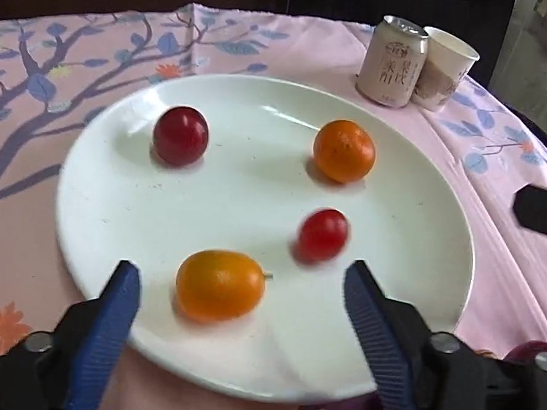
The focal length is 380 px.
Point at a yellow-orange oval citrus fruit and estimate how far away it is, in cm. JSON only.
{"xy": [217, 285], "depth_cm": 15.6}
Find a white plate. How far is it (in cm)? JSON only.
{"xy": [248, 196], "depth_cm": 24.8}
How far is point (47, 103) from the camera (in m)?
0.291
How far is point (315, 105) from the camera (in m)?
0.315
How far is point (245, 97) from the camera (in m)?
0.310
